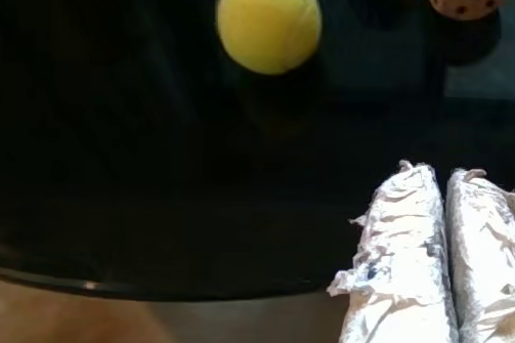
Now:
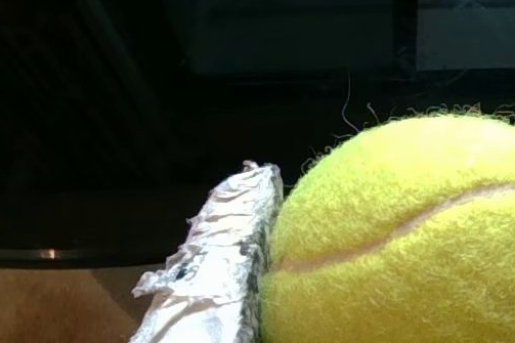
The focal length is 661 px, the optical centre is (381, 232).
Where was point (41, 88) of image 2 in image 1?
[120, 135]
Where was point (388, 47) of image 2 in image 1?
[426, 121]
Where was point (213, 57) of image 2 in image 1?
[271, 119]
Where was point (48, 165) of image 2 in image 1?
[123, 206]
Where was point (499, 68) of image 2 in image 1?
out of view
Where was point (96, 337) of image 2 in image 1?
out of view
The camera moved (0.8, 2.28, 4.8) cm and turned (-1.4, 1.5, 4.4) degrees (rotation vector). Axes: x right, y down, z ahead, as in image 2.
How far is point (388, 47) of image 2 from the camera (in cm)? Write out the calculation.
Match in image 1: (426, 121)
Lens distortion: small
With the camera's turn undone = (426, 121) rotated by (1.4, -1.5, -4.4) degrees = (400, 102)
Disparity in y = 102 - 47 = 55 px
Pixels from centre = 102 - 232 = -130 px
Depth = (focal length * move down - pixels from centre * move ahead) / disparity = (661 * 2.28 - (-130) * 4.8) / 55 = (1507.08 - (-624)) / 55 = 2131.08 / 55 = 38.7 cm
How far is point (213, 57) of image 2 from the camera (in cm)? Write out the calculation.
Match in image 1: (271, 119)
Lens distortion: small
With the camera's turn undone = (271, 119) rotated by (1.4, -1.5, -4.4) degrees = (244, 111)
Disparity in y = 111 - 57 = 54 px
Pixels from centre = 111 - 232 = -121 px
Depth = (focal length * move down - pixels from centre * move ahead) / disparity = (661 * 2.28 - (-121) * 4.8) / 54 = (1507.08 - (-580.8)) / 54 = 2087.88 / 54 = 38.7 cm
